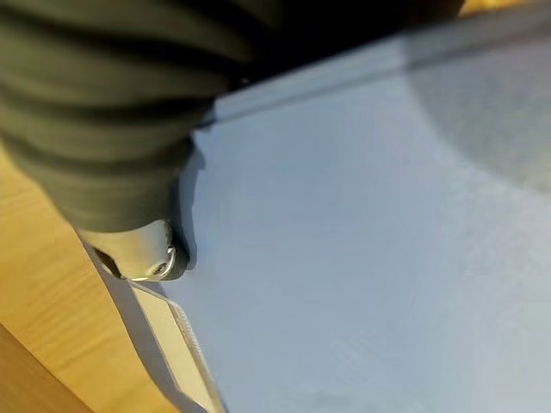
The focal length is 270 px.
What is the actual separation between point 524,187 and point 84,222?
0.100 metres

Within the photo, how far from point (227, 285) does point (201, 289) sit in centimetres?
1.7

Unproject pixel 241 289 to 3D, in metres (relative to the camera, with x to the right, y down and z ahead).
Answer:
(-0.008, 0.026, 0.097)

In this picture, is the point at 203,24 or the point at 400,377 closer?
the point at 203,24

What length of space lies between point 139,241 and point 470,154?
8.8cm

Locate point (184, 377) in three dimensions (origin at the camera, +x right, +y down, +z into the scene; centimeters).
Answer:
(-4.4, 9.1, 15.4)

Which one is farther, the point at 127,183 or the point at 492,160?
the point at 127,183

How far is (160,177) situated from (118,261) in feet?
0.132

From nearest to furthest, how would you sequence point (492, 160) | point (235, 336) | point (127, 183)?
point (492, 160) < point (127, 183) < point (235, 336)

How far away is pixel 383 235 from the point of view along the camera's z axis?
0.059 metres

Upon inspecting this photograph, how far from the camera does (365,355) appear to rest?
7.6 centimetres

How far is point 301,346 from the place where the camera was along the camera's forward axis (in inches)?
3.52

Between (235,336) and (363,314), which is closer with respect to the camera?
(363,314)

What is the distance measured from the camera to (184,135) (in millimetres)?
68

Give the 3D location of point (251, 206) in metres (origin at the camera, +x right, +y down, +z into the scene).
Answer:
(-0.003, -0.003, 0.076)

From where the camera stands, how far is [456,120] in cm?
4.5

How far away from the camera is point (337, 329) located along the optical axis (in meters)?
0.078

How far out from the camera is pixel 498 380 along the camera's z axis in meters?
0.059

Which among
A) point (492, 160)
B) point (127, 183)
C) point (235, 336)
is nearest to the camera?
point (492, 160)

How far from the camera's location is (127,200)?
0.073m

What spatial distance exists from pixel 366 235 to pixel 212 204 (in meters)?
0.046

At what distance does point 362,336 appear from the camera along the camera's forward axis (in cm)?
7.4

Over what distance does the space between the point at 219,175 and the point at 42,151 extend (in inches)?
1.59
